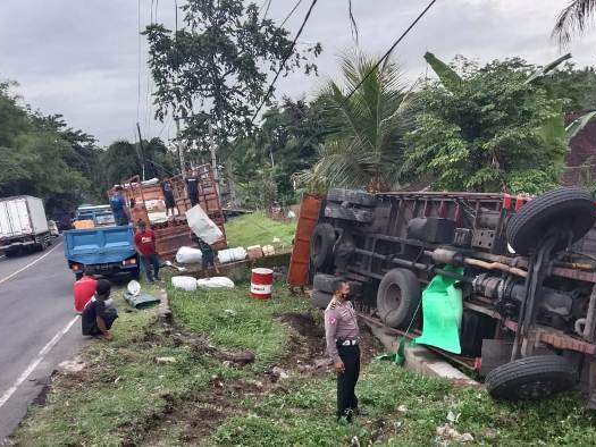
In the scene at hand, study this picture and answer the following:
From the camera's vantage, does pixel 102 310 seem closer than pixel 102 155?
Yes

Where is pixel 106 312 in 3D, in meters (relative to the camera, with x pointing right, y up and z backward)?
(-2.94, -1.37, -9.37)

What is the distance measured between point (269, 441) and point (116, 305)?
7.56 metres

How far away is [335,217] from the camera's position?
11.5 meters

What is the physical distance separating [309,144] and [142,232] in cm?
1743

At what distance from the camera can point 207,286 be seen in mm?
13755

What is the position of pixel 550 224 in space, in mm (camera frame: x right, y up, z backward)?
(2660, -6, -6578)

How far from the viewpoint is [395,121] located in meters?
14.0

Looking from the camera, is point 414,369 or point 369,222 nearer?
point 414,369

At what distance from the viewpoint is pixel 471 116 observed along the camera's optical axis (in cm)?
1298

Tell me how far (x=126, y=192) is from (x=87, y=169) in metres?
47.5

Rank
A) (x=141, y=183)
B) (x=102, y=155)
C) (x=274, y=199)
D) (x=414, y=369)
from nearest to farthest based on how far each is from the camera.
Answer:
(x=414, y=369) → (x=141, y=183) → (x=274, y=199) → (x=102, y=155)

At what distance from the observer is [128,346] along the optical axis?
352 inches

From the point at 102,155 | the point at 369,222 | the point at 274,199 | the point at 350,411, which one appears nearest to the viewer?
the point at 350,411

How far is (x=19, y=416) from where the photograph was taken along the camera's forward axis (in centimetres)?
639

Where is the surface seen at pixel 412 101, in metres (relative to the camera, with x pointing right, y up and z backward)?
(2.55, 2.72, -13.78)

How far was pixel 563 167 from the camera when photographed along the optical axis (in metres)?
14.4

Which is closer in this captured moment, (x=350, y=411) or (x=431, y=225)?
(x=350, y=411)

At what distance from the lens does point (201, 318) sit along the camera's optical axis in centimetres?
1070

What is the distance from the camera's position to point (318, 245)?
1253 cm

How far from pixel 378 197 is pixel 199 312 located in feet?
13.0

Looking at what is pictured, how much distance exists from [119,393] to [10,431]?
4.05 ft

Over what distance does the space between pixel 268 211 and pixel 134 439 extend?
26.8 m
